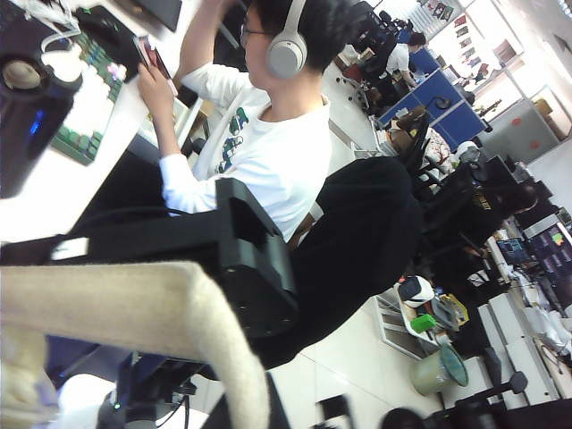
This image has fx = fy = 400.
Find how much deeper the point at (x=391, y=41) is than the point at (x=500, y=370) in this image. [meters] Return JSON.
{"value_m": 2.57}
Can you estimate how far the point at (x=435, y=324) is from the point at (x=101, y=148) (meters)? Return JSON.
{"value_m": 2.28}
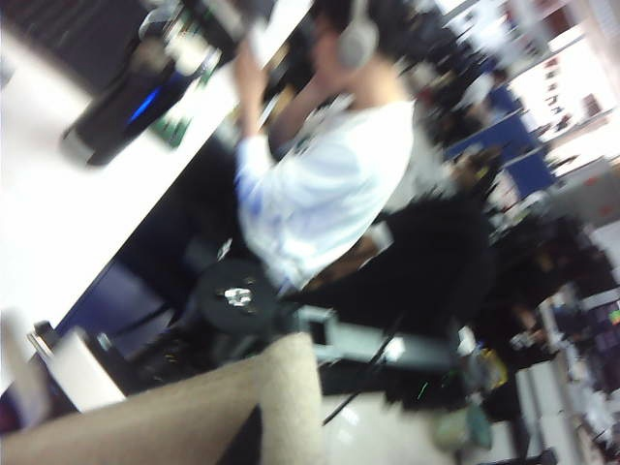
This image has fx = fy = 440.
Find how much deeper the point at (x=536, y=432) is than the point at (x=442, y=252) in this image. [meters] Return JSON.
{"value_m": 1.46}
Can you estimate how far the point at (x=442, y=252) is from the point at (x=42, y=28) (meters)? Return JSON.
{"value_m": 0.89}
